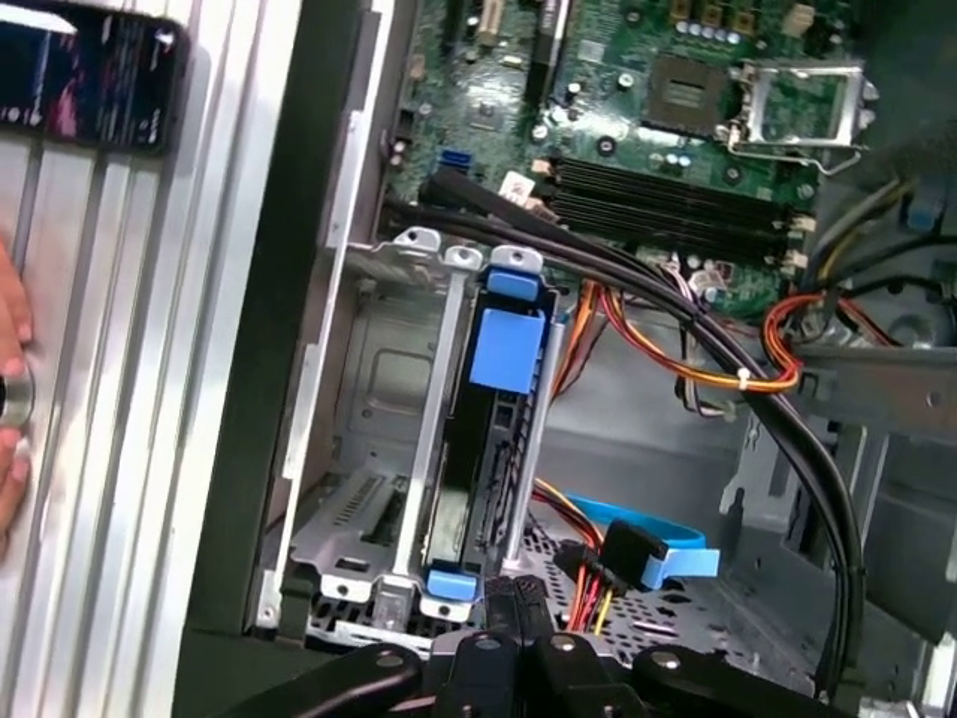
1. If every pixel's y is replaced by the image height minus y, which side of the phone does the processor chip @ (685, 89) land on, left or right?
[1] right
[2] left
1
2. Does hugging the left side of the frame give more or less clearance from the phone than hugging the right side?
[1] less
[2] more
1
